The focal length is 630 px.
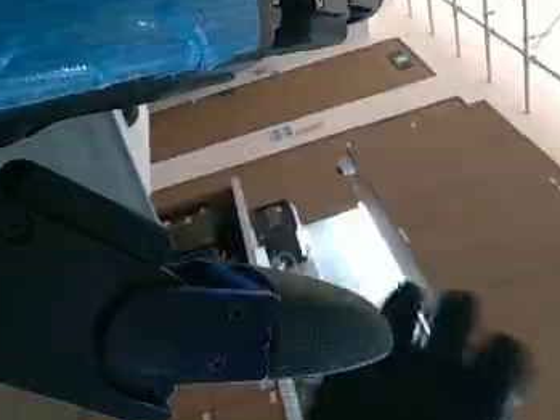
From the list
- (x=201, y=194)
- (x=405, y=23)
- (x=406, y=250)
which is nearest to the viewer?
(x=406, y=250)

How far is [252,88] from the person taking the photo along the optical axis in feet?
15.199

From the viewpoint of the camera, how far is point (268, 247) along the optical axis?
3.134 metres

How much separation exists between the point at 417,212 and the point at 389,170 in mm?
411

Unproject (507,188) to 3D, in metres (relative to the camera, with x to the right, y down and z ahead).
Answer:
(1.069, -0.102, 2.947)

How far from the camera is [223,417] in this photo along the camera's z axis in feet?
7.902

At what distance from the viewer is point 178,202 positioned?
366.4 centimetres

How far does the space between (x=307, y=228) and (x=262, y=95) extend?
1.562 meters

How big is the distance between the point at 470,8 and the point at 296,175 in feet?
5.698

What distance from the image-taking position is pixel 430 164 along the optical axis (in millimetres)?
3263

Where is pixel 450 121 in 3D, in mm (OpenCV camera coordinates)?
(964, -505, 3558)

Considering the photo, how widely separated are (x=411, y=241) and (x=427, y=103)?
4.548ft

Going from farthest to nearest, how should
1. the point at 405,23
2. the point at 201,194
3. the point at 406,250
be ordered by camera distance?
the point at 405,23 → the point at 201,194 → the point at 406,250

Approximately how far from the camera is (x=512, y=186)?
2.947 metres

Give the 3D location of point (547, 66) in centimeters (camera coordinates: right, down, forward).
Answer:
(150.5, -80.7, 350.8)

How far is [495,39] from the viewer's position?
13.145 feet

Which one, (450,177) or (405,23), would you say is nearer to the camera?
(450,177)

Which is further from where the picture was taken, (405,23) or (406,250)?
(405,23)

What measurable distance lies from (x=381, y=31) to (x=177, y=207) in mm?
2370

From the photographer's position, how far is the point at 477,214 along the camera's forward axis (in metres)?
2.863

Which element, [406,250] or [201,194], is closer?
[406,250]

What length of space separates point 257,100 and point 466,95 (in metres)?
1.433

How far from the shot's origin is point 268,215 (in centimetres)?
327.2
